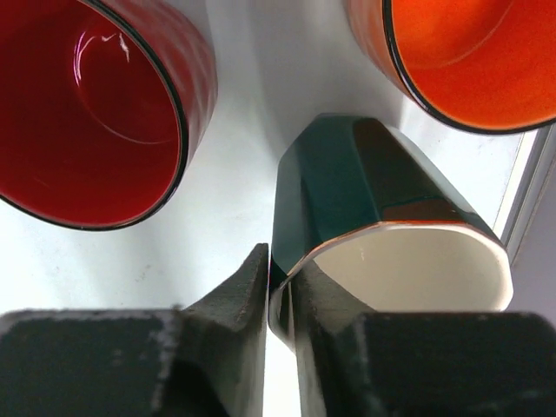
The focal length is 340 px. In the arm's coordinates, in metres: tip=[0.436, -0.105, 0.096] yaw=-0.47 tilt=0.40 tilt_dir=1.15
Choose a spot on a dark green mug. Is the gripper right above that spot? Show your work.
Dark green mug: at (364, 188)
Where the gripper would land: (279, 249)
Offset right in the picture ~ 0.030 m
Offset up in the picture ~ 0.038 m
Picture right, in the arm's axes = (cos(yaw), sin(yaw)) = (cos(-0.47), sin(-0.47)) = (0.892, -0.453)
Picture up, in the arm's axes = (-sin(yaw), cos(yaw)) = (0.453, 0.892)
Move = offset right * picture right + offset up * picture up = 0.030 * (0.892, -0.453) + 0.038 * (0.453, 0.892) = (0.044, 0.020) m
Goal = tip + move = (0.436, -0.105) + (0.044, 0.020) = (0.480, -0.085) m
Distance to move = sqrt(0.044**2 + 0.020**2) = 0.048 m
Lined up (within 0.02 m)? 0.048 >= 0.02, so no
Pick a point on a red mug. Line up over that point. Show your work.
Red mug: at (86, 105)
Where the gripper would land: (279, 249)
Offset right in the picture ~ -0.109 m
Offset up in the picture ~ 0.050 m
Picture right, in the arm's axes = (cos(yaw), sin(yaw)) = (cos(-0.47), sin(-0.47)) = (0.892, -0.453)
Picture up, in the arm's axes = (-sin(yaw), cos(yaw)) = (0.453, 0.892)
Move = offset right * picture right + offset up * picture up = -0.109 * (0.892, -0.453) + 0.050 * (0.453, 0.892) = (-0.075, 0.094) m
Goal = tip + move = (0.436, -0.105) + (-0.075, 0.094) = (0.361, -0.011) m
Distance to move = sqrt((-0.075)**2 + 0.094**2) = 0.120 m
Lined up before the move (within 0.02 m)? 0.120 >= 0.02, so no
